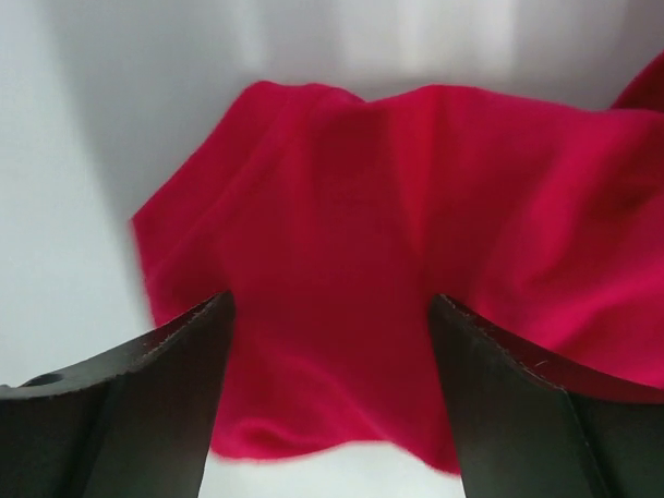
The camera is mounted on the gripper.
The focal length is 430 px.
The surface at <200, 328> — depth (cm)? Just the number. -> 11.4
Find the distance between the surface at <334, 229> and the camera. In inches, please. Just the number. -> 5.6
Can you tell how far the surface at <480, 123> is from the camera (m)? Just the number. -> 0.134
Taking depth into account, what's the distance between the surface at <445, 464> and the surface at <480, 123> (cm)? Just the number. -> 12.2
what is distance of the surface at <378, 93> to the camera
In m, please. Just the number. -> 0.149
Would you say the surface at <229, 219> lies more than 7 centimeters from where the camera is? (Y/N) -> Y
